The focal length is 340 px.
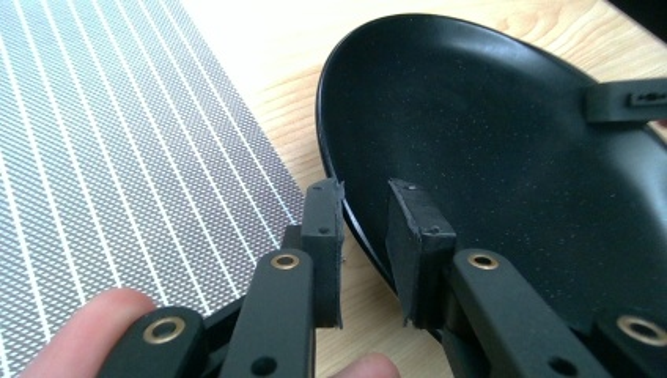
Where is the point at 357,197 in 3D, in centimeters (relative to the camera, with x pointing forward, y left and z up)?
(13.1, -0.9, -0.3)

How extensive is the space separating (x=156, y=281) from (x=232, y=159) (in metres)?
0.069

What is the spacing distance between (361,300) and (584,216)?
5.32 inches

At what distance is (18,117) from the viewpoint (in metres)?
0.162

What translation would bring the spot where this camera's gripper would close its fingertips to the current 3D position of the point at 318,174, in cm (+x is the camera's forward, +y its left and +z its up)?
(7.5, 1.8, 1.6)

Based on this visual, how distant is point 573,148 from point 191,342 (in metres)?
0.237

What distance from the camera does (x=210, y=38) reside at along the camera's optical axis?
0.725 ft

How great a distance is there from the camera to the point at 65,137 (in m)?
0.163

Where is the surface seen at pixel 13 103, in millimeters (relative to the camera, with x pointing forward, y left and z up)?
(165, 156, 42)

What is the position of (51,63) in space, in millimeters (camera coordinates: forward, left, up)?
(181, 151, 67)

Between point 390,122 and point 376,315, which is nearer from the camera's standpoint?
point 376,315

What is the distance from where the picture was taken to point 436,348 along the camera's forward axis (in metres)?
0.155

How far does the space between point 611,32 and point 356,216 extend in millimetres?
448

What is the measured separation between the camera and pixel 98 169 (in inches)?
6.25

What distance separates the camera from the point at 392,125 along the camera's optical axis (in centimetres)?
18.3

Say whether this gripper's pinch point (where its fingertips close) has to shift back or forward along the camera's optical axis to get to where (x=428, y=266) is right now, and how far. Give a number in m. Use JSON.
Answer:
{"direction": "back", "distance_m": 0.037}

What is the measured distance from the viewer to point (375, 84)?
185 millimetres

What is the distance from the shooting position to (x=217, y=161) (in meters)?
0.177

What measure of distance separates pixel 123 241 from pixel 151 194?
2.5 cm

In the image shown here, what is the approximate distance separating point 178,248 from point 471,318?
0.128 metres

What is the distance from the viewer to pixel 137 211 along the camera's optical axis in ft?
0.504

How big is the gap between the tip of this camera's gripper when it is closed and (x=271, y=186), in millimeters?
76

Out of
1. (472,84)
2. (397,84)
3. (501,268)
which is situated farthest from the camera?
(472,84)

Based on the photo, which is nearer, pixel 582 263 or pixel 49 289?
pixel 49 289

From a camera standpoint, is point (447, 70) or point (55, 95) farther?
point (447, 70)

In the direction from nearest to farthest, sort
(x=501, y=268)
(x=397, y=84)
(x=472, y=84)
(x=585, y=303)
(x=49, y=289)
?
(x=501, y=268), (x=49, y=289), (x=585, y=303), (x=397, y=84), (x=472, y=84)

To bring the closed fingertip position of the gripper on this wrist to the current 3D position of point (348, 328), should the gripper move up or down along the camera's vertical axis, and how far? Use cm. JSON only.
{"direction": "down", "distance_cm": 5.4}
